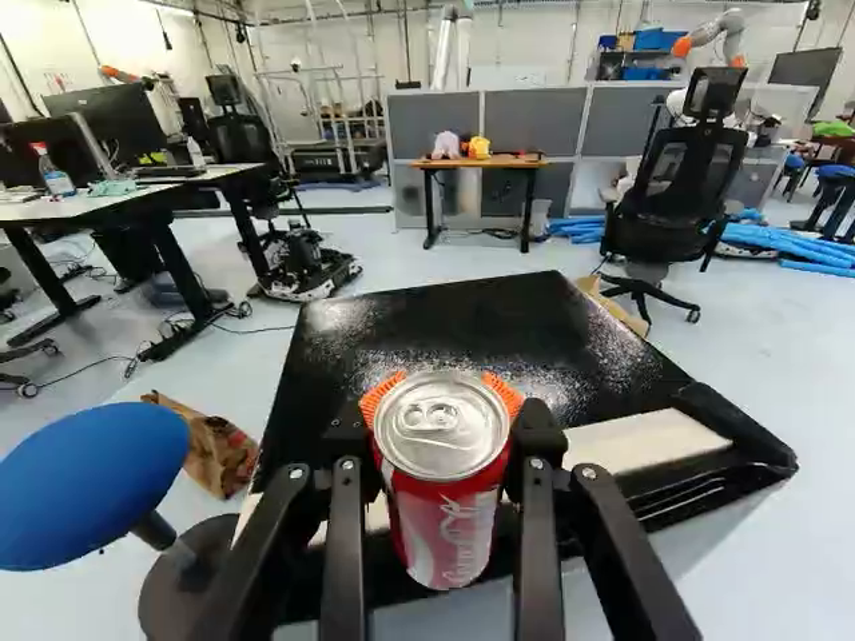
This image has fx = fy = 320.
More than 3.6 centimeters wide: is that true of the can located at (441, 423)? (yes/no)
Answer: Yes
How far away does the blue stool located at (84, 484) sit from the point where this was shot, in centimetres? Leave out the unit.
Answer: 47.3
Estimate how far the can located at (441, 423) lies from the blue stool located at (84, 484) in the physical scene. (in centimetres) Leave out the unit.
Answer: 67.4
